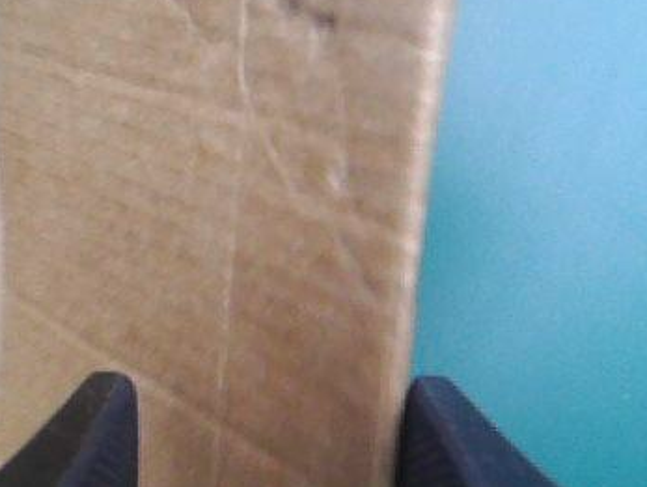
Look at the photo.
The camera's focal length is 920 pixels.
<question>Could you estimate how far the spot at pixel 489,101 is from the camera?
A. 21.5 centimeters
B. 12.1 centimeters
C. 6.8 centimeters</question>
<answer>A. 21.5 centimeters</answer>
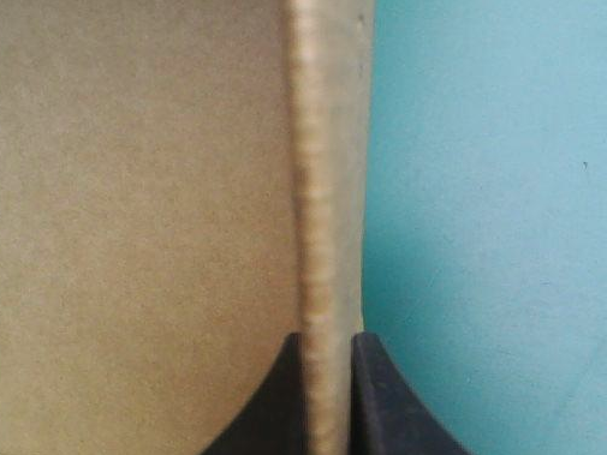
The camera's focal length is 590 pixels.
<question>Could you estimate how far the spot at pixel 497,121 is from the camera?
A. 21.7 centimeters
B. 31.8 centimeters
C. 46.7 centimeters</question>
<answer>B. 31.8 centimeters</answer>
